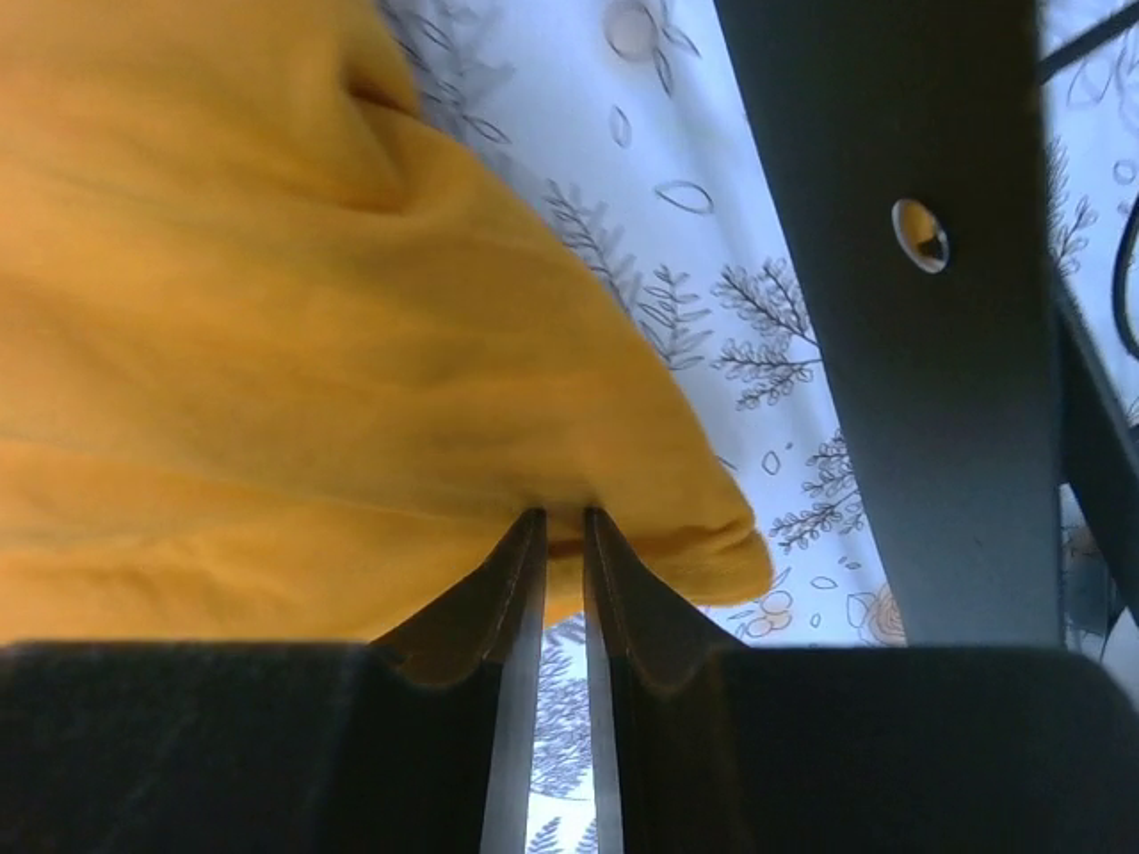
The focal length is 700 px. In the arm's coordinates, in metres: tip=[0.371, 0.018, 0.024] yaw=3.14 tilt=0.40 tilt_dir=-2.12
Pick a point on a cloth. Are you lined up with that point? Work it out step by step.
Cloth: at (303, 354)
Spot straight below the gripper: (563, 524)
Offset right in the image: about -0.045 m
Offset up in the image: about 0.043 m
Image right, in the arm's axes = (cos(yaw), sin(yaw)) = (cos(3.14), sin(3.14)) = (-1.000, 0.002)
Image up, in the arm's axes = (-sin(yaw), cos(yaw)) = (-0.002, -1.000)
Move = offset right * image right + offset up * image up = -0.045 * (-1.000, 0.002) + 0.043 * (-0.002, -1.000) = (0.045, -0.043) m
Goal = tip + move = (0.371, 0.018) + (0.045, -0.043) = (0.416, -0.025) m
Distance to move = sqrt(0.045^2 + (-0.043)^2) = 0.062 m
Lined up (within 0.02 m)? 0.062 >= 0.02, so no
